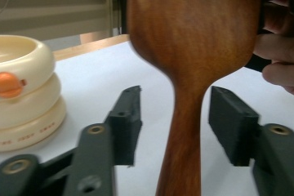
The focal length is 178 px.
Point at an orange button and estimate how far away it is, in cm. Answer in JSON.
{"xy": [6, 84], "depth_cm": 14.8}
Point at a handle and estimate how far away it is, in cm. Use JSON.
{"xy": [184, 135], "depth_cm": 9.1}
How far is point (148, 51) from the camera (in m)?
0.091
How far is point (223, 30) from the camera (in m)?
0.090
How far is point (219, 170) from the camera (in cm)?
20.2
